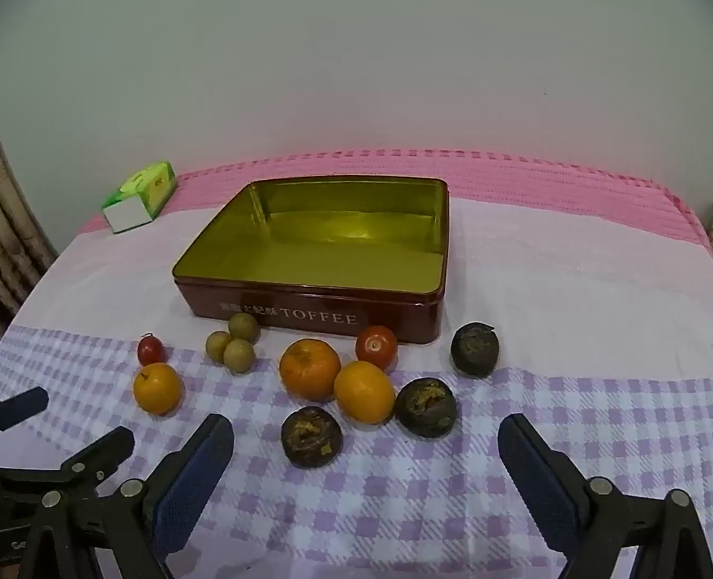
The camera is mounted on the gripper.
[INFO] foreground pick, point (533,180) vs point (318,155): point (533,180)
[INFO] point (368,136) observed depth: 510 millimeters
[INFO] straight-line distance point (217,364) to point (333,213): 223 millimeters
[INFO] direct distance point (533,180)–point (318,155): 349 millimeters
